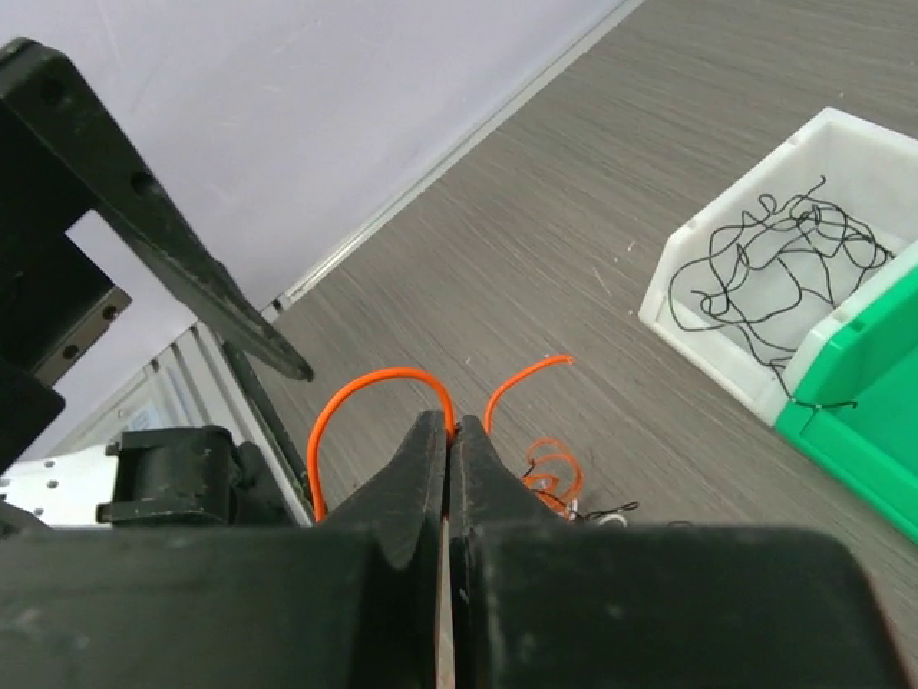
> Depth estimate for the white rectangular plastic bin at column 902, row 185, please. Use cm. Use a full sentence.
The camera sees the white rectangular plastic bin at column 902, row 185 at a depth of 39.3 cm.
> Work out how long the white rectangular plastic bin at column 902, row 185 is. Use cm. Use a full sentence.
From one end to the other, the white rectangular plastic bin at column 902, row 185 is roughly 18.5 cm.
